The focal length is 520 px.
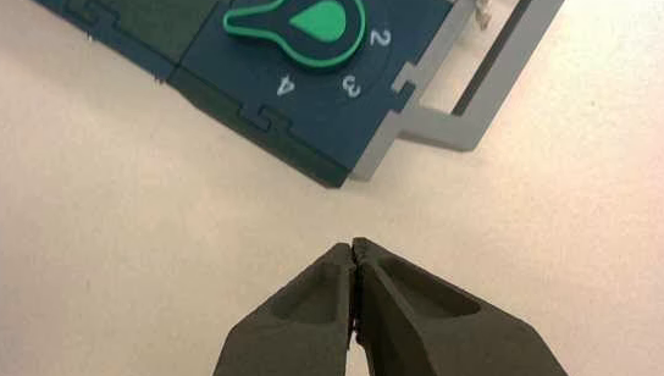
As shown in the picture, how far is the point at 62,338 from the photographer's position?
315 mm

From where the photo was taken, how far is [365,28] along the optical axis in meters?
0.241

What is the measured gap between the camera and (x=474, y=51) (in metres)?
0.324

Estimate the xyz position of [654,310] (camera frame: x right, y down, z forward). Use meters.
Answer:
(0.205, 0.078, 0.334)

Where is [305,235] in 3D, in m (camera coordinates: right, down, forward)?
(-0.016, 0.029, 0.322)

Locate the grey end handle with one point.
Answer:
[509, 45]

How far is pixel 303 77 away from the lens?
0.243 meters

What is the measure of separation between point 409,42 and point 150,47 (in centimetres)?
12.3

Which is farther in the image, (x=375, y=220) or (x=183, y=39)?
(x=375, y=220)

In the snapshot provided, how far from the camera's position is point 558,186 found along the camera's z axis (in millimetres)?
331

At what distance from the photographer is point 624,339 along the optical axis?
0.333m

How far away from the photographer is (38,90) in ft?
1.031

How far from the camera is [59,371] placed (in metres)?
0.315

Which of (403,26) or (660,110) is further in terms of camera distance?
(660,110)

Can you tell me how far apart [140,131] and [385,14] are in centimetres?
16.8

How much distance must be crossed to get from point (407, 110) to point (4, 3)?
0.261 m

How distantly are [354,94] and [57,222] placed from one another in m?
0.203
